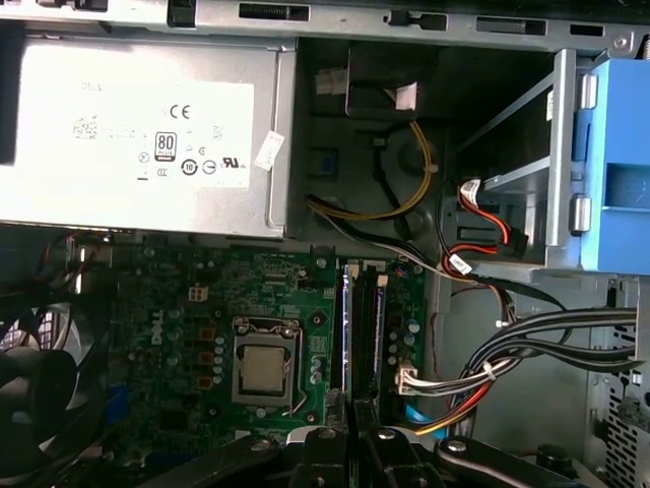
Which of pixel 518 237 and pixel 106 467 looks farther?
pixel 106 467

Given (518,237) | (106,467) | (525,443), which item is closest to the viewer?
(518,237)

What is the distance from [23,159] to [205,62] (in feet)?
0.279

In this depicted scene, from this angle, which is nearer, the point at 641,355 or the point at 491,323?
the point at 641,355

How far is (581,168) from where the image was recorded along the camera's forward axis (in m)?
0.159

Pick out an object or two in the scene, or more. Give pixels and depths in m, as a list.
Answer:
- power supply [133, 133]: 0.164 m
- processor socket [266, 369]: 0.299 m

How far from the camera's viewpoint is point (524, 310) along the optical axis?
25.4 centimetres

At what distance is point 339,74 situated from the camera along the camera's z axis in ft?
0.734

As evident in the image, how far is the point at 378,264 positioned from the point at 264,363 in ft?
0.367

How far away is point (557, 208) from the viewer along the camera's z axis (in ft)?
0.507

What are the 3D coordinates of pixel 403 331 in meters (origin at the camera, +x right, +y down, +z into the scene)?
(0.060, 0.061, 0.300)

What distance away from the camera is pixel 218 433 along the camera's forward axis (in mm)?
305

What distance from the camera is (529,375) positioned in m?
0.325

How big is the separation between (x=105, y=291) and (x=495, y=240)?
0.281 metres

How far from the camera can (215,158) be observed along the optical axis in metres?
0.164

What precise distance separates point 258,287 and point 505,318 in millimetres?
175

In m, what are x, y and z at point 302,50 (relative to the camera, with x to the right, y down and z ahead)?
(-0.009, -0.084, 0.169)

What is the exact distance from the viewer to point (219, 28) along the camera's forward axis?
15.5cm
